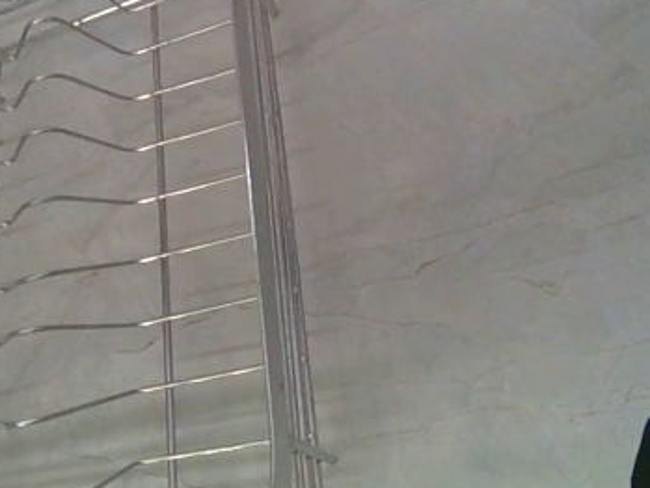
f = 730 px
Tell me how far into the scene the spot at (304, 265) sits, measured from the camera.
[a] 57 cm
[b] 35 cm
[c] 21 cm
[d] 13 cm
[b] 35 cm
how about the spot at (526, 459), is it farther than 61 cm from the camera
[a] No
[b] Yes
[a] No
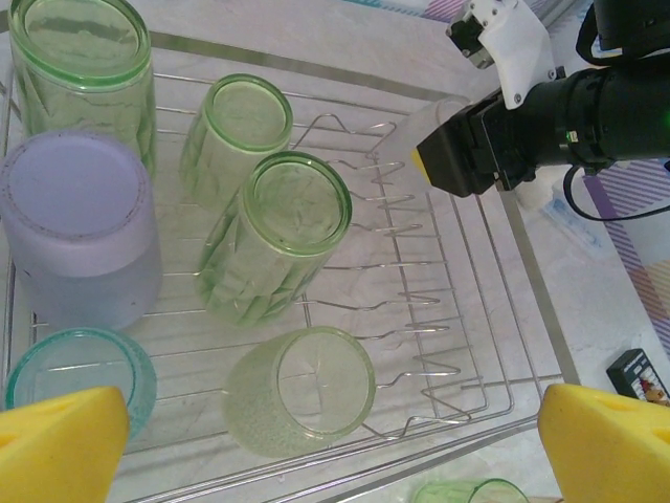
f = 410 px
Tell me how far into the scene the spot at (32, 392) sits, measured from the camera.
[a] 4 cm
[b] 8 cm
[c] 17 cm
[c] 17 cm
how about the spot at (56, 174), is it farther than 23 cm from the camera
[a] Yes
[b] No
[b] No
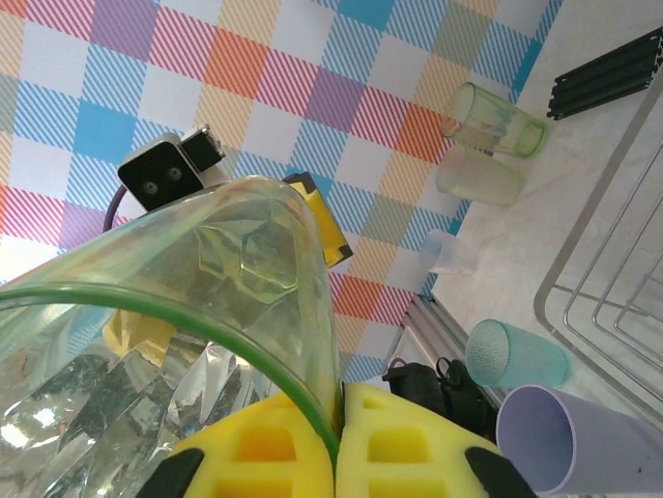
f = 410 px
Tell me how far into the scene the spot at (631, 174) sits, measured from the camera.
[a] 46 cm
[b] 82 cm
[a] 46 cm
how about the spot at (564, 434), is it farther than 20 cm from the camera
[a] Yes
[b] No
[a] Yes
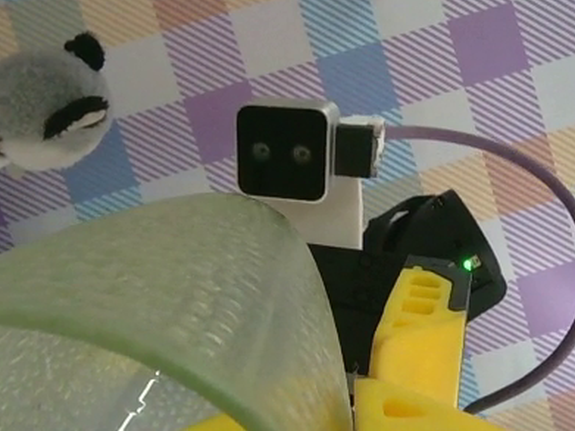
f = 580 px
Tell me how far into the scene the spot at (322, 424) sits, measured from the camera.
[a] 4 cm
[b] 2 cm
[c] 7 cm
[c] 7 cm
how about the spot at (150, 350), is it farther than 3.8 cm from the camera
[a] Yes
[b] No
[a] Yes
